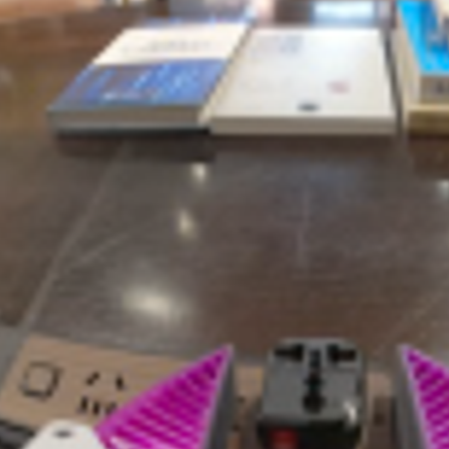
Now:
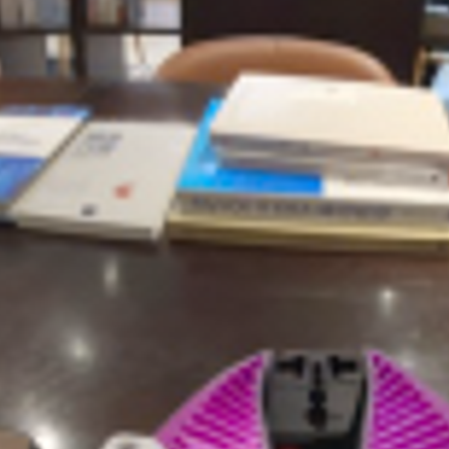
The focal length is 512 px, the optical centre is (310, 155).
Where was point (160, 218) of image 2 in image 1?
[394, 110]
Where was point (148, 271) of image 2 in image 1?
[400, 165]
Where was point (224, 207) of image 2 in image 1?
out of view
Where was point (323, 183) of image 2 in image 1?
out of view
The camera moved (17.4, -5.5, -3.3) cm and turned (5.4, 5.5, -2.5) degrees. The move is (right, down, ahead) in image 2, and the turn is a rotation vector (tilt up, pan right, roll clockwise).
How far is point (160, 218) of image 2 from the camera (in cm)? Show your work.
In image 1: (394, 110)
Lens distortion: too large to triangulate
Depth by eye ≈ 47.1 cm
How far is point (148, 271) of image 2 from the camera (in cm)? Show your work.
In image 1: (400, 165)
Lens distortion: too large to triangulate
Depth by eye ≈ 43.0 cm
